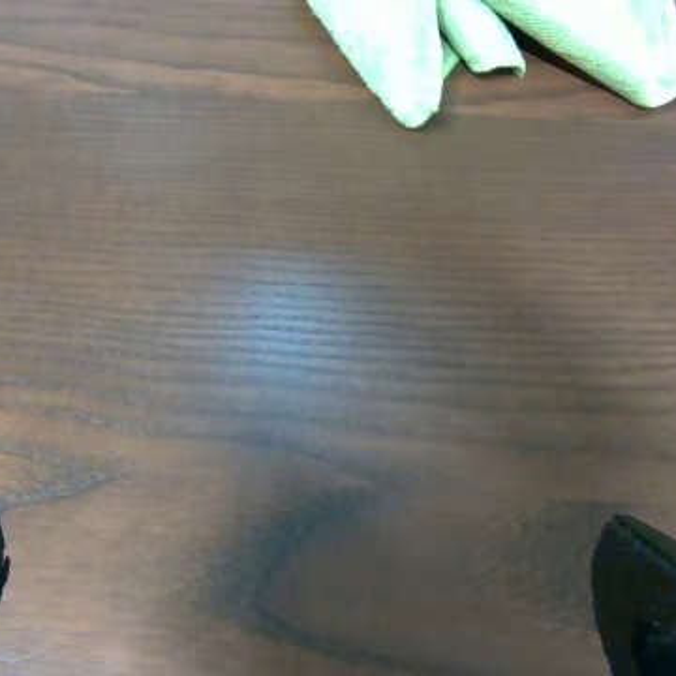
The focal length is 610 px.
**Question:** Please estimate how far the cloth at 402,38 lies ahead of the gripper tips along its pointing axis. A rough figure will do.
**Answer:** Approx. 9 inches

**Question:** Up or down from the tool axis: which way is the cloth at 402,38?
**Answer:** Up

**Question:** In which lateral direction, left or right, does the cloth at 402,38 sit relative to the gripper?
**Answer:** Right

